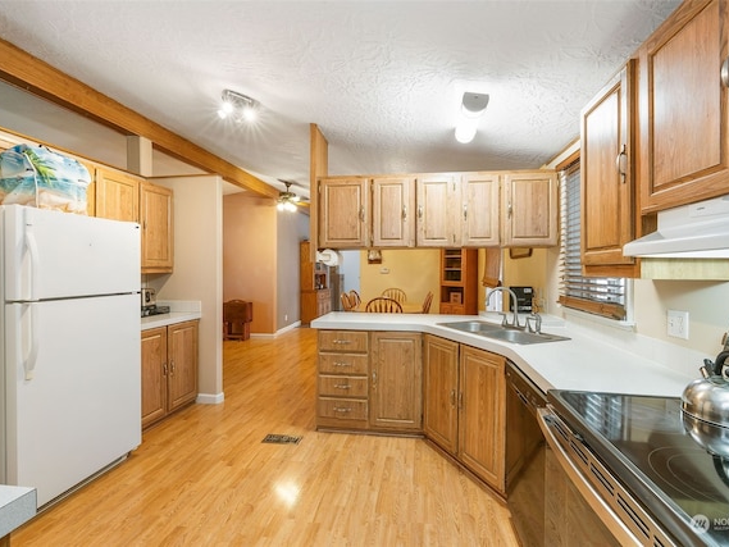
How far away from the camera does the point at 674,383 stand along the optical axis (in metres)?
1.42

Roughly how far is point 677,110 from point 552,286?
2.11 meters

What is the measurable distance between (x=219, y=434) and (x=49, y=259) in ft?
5.81

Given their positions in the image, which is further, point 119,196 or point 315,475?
point 119,196

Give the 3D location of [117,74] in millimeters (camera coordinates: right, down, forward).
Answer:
(-1512, -1217, 2256)

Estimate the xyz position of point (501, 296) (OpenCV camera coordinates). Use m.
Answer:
(1.28, 0.21, 3.30)

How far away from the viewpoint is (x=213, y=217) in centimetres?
364

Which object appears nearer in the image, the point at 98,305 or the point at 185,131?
the point at 98,305

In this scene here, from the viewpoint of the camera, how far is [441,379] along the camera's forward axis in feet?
8.45

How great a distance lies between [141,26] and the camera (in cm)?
178

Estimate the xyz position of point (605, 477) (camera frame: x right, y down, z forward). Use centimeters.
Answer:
(60, 51, 87)

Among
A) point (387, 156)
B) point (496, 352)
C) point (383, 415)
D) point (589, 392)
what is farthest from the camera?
point (387, 156)

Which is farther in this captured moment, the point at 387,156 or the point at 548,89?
the point at 387,156

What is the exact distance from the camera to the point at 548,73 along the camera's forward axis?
6.71ft

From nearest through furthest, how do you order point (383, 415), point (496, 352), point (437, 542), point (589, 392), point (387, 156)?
1. point (589, 392)
2. point (437, 542)
3. point (496, 352)
4. point (383, 415)
5. point (387, 156)

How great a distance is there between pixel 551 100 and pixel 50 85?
123 inches

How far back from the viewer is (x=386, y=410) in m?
2.86

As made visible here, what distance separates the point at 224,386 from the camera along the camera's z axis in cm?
421

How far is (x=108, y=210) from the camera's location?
2.86 m

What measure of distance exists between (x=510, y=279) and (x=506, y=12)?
9.54 feet

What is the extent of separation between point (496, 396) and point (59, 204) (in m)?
2.74

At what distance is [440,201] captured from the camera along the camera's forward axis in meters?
3.10

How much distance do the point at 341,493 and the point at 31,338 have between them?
6.00ft
